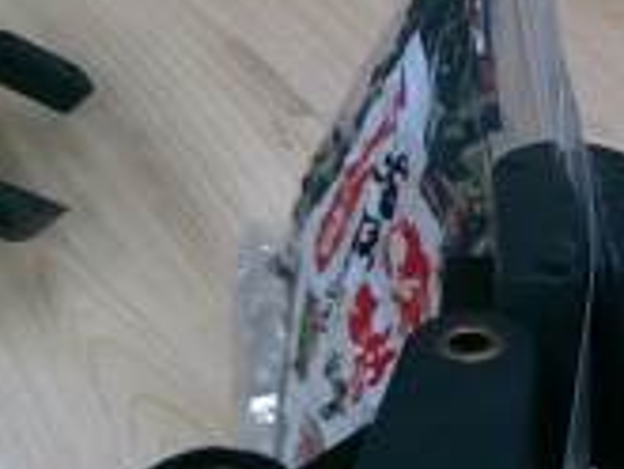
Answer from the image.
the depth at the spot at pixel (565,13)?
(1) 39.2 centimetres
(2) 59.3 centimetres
1
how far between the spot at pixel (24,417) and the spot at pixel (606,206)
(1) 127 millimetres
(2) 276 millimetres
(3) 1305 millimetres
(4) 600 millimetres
2
